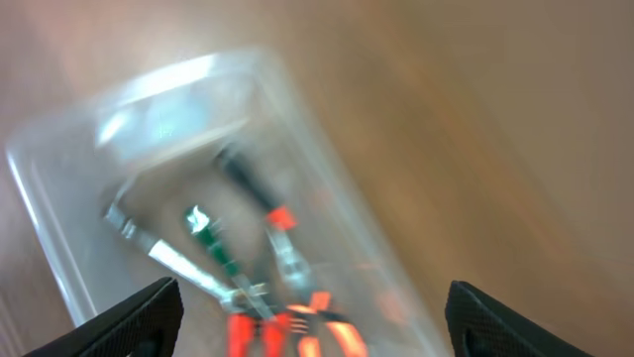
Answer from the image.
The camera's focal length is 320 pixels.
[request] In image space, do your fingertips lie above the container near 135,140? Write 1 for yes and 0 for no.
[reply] 0
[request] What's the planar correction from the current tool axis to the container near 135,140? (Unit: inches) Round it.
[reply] 7 left, then 1 down
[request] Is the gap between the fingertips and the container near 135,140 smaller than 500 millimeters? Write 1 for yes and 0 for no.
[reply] 1
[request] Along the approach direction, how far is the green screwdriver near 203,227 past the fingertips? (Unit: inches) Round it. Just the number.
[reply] 7
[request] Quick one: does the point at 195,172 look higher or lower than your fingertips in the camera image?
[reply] higher
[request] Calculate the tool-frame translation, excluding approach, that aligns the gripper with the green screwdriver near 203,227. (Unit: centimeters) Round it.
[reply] 11 left, then 10 down
